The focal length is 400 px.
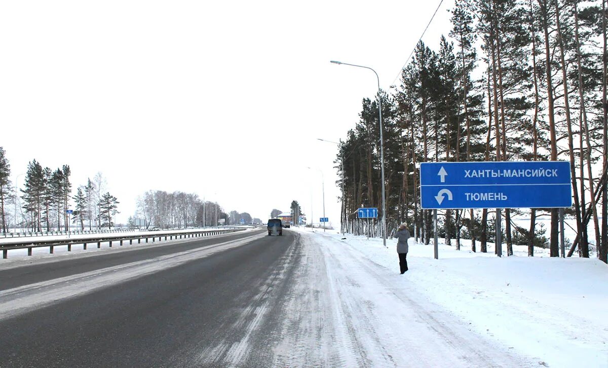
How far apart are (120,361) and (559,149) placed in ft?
75.5

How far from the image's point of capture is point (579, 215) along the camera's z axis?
63.7ft

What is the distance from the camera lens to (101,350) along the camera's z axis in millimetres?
5098

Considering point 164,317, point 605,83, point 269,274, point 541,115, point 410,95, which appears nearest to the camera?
point 164,317

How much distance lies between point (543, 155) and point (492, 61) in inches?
249

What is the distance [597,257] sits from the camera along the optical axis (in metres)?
18.9

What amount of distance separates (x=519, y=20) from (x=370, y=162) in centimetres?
3255

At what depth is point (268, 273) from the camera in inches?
539

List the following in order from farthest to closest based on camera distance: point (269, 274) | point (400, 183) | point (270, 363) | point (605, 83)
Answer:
point (400, 183) → point (605, 83) → point (269, 274) → point (270, 363)

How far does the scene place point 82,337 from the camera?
5.64 meters

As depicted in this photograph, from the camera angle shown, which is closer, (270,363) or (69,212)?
(270,363)

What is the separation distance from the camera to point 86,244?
94.8 feet

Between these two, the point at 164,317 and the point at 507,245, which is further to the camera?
the point at 507,245

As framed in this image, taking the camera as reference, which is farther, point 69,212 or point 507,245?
point 69,212

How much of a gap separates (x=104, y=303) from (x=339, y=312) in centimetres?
472

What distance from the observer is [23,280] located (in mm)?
11562

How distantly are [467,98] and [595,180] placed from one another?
1069 cm

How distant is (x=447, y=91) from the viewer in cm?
2838

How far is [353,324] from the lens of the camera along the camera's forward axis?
6512 mm

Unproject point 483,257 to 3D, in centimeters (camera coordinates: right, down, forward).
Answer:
(756, 311, 1691)

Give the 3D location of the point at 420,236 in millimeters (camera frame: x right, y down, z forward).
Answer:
(10984, 4980, 37656)

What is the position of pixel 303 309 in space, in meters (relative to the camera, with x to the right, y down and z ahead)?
(0.00, 2.42, 7.74)

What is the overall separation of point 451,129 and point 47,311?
29888 millimetres
